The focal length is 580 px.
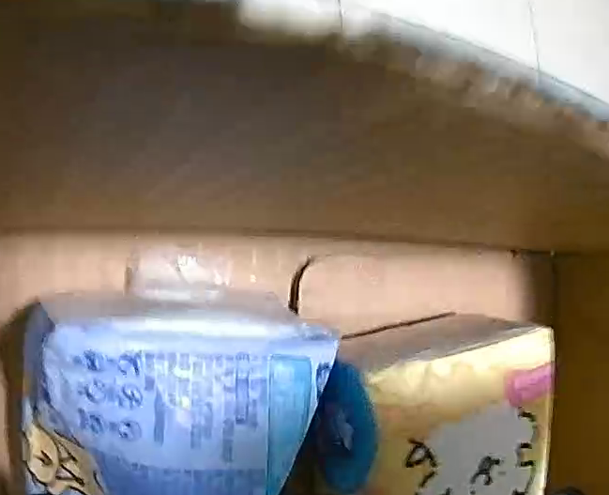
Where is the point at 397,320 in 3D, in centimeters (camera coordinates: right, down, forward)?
(2.9, 2.2, 17.8)

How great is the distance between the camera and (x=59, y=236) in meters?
0.128

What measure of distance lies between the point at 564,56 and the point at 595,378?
56.93 inches

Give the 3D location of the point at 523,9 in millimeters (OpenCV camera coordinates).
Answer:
(573, -611, 1303)

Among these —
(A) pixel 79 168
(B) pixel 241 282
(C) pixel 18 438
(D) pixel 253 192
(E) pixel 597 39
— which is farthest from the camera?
(E) pixel 597 39

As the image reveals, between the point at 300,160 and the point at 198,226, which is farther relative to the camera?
the point at 198,226

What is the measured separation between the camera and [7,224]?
0.112m

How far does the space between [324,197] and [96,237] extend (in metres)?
0.060

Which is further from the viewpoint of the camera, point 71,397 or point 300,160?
point 71,397

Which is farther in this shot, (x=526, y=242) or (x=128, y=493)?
(x=526, y=242)

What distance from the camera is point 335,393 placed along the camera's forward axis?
0.410 ft

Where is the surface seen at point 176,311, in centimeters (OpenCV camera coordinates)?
(-2.6, 1.3, 11.5)

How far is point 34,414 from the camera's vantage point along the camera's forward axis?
0.108 meters

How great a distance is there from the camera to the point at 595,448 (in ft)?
0.632

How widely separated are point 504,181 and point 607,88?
1.726 metres

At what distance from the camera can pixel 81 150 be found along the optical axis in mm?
67

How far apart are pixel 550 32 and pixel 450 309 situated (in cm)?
145.1

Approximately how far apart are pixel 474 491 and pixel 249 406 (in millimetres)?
66

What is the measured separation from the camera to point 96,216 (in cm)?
11.3

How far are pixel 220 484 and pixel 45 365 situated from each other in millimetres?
41

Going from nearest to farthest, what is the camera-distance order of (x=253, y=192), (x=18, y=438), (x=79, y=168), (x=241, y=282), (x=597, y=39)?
(x=79, y=168), (x=253, y=192), (x=18, y=438), (x=241, y=282), (x=597, y=39)

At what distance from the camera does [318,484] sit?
130mm

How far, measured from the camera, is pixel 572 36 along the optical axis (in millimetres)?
1412
